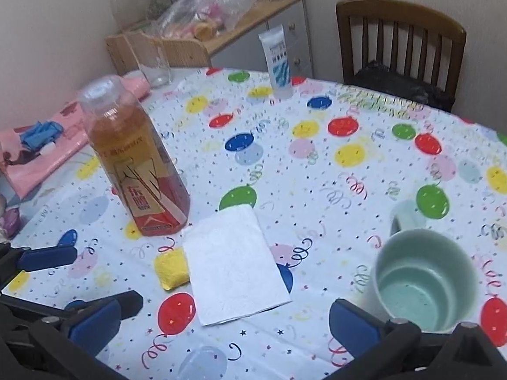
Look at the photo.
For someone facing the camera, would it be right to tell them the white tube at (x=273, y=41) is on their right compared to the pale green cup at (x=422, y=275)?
Yes.
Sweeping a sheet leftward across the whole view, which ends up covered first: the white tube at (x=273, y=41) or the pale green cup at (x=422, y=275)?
The pale green cup.
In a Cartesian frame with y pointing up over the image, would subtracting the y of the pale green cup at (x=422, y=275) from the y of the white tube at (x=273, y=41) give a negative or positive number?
Positive.
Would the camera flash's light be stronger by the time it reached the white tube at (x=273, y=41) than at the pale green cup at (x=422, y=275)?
No.
